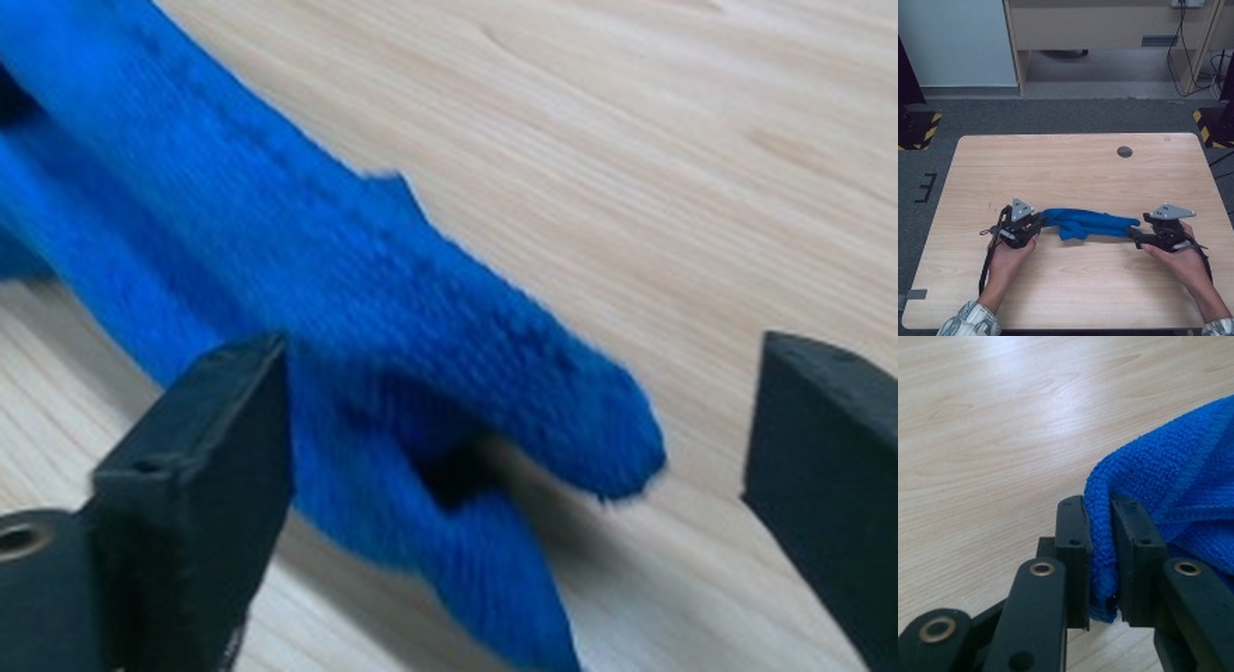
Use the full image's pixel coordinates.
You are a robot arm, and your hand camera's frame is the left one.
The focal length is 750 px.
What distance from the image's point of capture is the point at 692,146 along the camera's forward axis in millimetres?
198

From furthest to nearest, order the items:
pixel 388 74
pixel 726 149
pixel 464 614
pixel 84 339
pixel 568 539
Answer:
pixel 388 74, pixel 726 149, pixel 84 339, pixel 568 539, pixel 464 614

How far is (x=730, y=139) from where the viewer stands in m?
0.199

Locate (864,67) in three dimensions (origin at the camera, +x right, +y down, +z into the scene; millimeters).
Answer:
(121, -78, 214)

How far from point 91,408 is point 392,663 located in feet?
0.279

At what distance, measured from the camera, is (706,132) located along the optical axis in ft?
0.660

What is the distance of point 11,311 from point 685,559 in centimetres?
16.0

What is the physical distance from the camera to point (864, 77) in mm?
211

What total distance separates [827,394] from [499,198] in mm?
121

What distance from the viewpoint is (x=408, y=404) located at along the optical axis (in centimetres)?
12.2

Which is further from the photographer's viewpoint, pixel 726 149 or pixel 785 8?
pixel 785 8

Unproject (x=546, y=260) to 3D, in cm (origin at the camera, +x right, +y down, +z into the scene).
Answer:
(2.3, -1.8, 17.7)

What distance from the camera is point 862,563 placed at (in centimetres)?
7.6

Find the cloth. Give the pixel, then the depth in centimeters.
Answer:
(298, 283), 12.6 centimeters

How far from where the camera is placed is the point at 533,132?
20.6 cm

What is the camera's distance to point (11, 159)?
15.8 cm

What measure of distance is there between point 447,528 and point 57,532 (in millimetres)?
54

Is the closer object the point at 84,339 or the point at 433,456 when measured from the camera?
the point at 433,456
